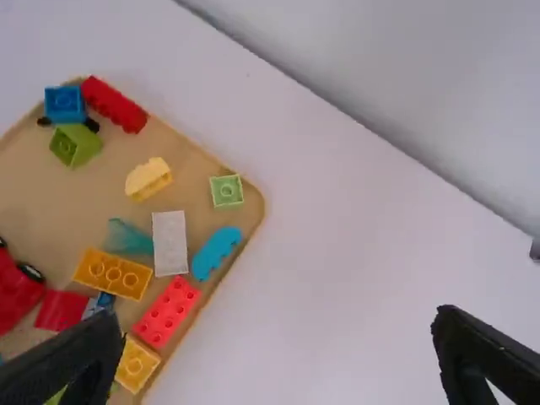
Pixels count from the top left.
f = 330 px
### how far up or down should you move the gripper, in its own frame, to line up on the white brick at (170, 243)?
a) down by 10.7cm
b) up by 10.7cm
a) down by 10.7cm

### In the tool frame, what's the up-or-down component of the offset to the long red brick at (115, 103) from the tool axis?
Up by 1.9cm

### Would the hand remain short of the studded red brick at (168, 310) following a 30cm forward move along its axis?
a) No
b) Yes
a) No

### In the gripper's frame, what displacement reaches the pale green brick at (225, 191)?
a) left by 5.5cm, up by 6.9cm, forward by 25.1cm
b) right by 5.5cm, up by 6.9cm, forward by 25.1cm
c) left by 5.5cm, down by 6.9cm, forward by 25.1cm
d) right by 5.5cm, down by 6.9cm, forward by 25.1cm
c) left by 5.5cm, down by 6.9cm, forward by 25.1cm

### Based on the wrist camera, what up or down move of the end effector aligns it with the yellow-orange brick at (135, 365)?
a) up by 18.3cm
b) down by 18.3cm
b) down by 18.3cm

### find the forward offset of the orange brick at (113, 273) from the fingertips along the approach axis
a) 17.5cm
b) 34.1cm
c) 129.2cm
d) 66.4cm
a) 17.5cm

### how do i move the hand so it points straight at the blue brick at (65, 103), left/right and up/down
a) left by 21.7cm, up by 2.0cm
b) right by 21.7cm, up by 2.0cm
a) left by 21.7cm, up by 2.0cm

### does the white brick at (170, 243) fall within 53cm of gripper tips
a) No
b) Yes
b) Yes

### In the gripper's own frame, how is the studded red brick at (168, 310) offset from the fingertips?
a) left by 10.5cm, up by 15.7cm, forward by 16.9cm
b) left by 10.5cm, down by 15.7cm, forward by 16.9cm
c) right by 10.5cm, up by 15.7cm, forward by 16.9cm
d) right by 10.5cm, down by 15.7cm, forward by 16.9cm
b) left by 10.5cm, down by 15.7cm, forward by 16.9cm

